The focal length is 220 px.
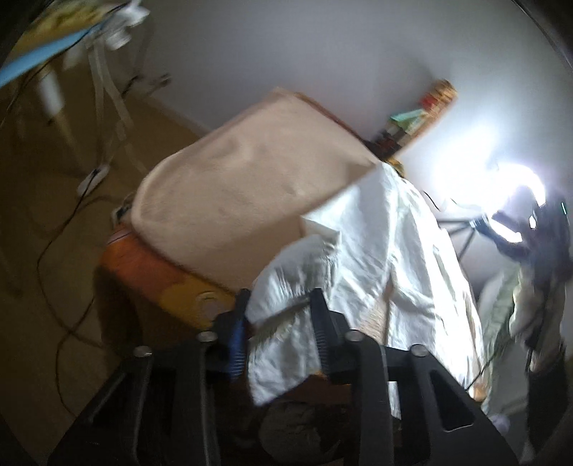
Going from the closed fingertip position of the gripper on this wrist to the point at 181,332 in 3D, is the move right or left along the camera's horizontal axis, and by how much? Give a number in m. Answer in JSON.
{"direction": "left", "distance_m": 0.065}

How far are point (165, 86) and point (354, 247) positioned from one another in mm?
840

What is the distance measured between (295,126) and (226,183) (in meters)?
0.218

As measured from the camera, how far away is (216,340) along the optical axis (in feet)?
0.236

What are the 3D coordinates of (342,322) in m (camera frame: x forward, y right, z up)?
(0.087, 0.026, -0.037)

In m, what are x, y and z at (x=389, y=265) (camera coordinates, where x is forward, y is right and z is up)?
(0.245, 0.131, -0.035)

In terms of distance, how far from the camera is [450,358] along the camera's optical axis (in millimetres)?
239

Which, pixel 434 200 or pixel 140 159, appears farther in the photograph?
pixel 434 200

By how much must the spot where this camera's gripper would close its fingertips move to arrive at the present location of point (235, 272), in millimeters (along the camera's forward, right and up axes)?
(13, -32, 10)

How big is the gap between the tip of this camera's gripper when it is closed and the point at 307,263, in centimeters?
2.4

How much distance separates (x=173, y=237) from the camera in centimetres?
13.1

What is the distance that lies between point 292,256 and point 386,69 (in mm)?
619

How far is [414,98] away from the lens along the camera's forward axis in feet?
1.479

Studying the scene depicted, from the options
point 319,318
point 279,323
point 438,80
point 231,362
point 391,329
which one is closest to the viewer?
point 231,362

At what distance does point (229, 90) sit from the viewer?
0.576 meters

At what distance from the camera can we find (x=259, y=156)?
0.231m

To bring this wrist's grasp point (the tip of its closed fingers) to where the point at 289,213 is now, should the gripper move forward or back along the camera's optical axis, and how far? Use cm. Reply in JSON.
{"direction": "forward", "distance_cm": 7.5}

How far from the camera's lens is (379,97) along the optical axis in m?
0.489

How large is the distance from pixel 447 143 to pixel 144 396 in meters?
0.797

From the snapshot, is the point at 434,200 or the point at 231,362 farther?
the point at 434,200

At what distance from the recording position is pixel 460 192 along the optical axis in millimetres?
582

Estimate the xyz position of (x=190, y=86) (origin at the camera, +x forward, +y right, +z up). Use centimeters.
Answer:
(57.8, -32.0, 51.9)

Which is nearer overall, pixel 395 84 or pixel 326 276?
pixel 326 276

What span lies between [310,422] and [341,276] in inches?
16.92

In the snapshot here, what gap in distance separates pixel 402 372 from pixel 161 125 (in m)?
0.849

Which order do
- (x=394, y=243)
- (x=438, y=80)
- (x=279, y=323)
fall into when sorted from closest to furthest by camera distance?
(x=279, y=323)
(x=394, y=243)
(x=438, y=80)

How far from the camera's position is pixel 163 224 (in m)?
0.130
